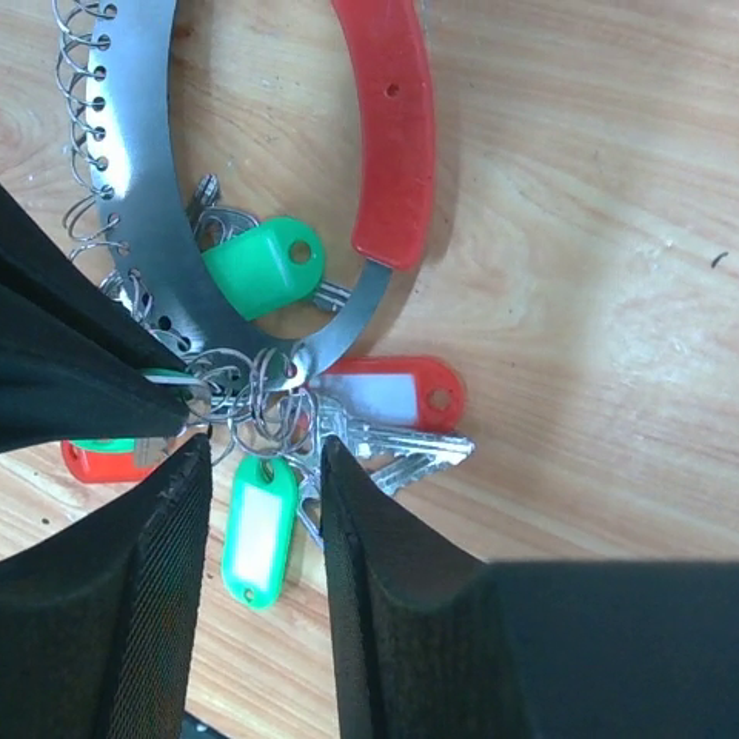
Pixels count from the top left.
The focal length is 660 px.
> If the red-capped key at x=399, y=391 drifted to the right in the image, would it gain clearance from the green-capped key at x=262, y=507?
yes
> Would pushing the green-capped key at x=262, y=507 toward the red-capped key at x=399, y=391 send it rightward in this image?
yes
